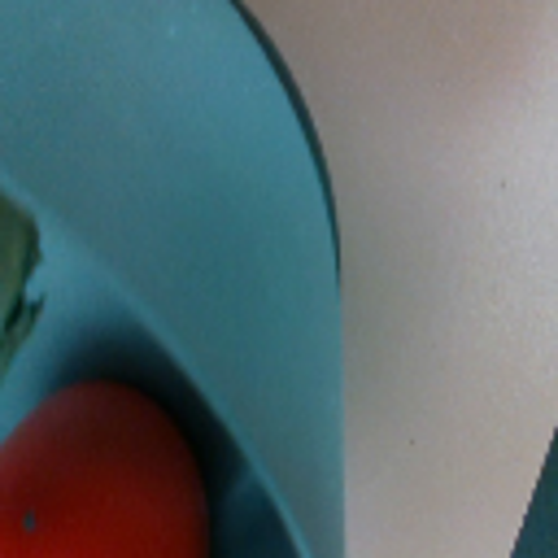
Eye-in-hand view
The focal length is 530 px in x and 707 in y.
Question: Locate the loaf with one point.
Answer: Not in view.

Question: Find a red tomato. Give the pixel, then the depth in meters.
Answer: 89,486, 0.086 m

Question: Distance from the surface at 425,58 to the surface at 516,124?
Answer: Roughly 0.017 m.

